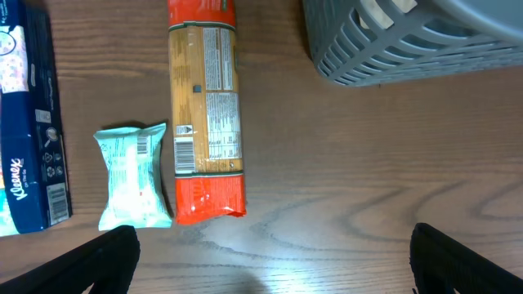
Operator: Which side edge of the image, right or left, would the teal packet at [129, 144] reach first if pushed sideways along the shortest route out?
Robot: left
Operator: Cutting away the image from the bottom up, is the orange-ended packet at [202, 23] gone before the teal packet at [129, 144]?
Robot: no
Operator: If a tracker's offset is estimated x minus true x (rightward positive), and it put the estimate on the blue tissue pack when the truth was the orange-ended packet at [202, 23], is the offset positive or negative?
Robot: negative
Operator: Which way would a fan aimed from the blue tissue pack at the orange-ended packet at [202, 23] push the air, left or right as seen by the camera?
Robot: right
Operator: Viewing the camera frame through a mirror by mistake, on which side of the gripper would the teal packet at [129, 144] seem to be, right or left?
Robot: right
